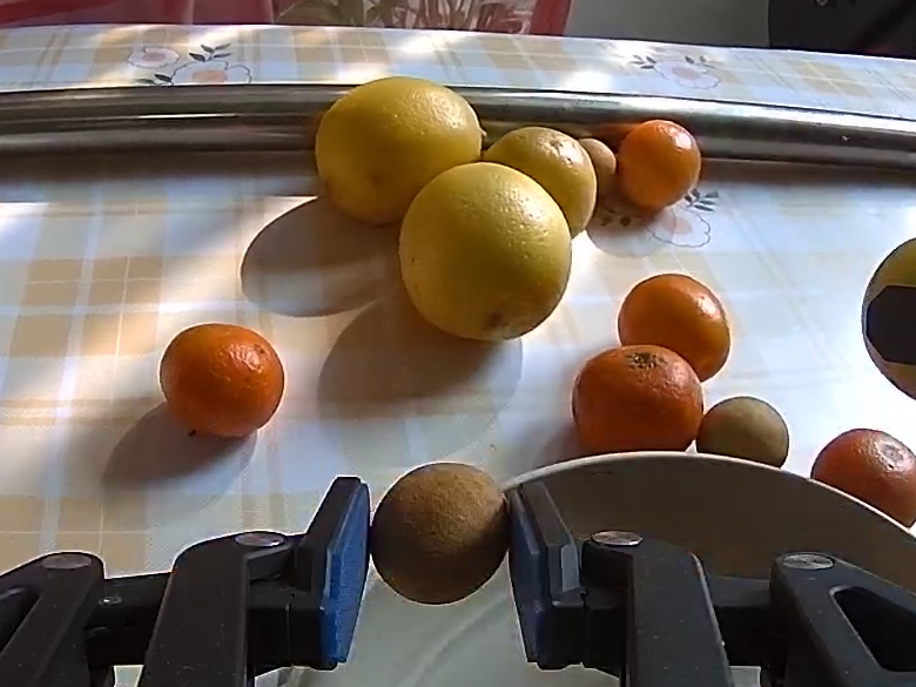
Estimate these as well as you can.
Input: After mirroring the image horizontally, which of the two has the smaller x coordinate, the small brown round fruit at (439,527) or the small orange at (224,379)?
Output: the small brown round fruit
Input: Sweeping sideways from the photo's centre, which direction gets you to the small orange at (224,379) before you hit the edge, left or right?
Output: left
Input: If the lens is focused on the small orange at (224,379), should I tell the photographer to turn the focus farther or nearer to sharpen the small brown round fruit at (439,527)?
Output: nearer
